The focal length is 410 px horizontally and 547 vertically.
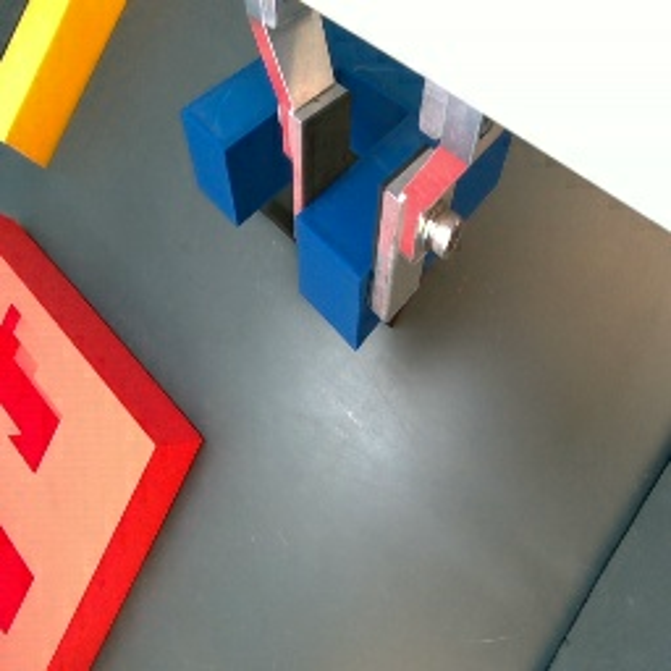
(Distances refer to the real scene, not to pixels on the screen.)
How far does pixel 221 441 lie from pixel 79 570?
97 millimetres

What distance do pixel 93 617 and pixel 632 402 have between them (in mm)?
333

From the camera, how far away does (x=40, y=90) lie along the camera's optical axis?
12.46 inches

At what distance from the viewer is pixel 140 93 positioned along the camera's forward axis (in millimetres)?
326

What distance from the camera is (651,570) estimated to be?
19.5cm

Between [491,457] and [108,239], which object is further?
[108,239]

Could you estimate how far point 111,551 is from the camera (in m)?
0.242

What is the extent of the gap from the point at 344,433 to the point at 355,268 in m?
0.134

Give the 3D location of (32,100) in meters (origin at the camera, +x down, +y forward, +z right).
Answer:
(-0.138, 0.315, -0.229)

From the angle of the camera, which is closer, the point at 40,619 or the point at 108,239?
the point at 40,619

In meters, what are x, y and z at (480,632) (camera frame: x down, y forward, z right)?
(0.123, 0.227, 0.086)

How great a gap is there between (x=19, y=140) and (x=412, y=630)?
38.9 centimetres

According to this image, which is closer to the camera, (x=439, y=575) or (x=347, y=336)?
(x=347, y=336)

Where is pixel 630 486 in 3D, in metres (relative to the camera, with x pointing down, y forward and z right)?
(0.059, 0.215, 0.160)

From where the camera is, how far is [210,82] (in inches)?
12.15

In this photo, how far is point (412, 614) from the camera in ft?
0.778

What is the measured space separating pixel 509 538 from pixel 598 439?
0.206 ft

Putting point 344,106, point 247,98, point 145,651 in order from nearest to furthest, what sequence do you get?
point 344,106, point 247,98, point 145,651

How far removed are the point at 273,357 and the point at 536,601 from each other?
18.6cm

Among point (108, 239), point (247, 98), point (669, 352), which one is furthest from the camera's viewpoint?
point (108, 239)

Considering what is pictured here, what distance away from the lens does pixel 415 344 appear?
0.251 metres

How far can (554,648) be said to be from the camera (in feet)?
0.712

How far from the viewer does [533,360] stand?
23.3 centimetres
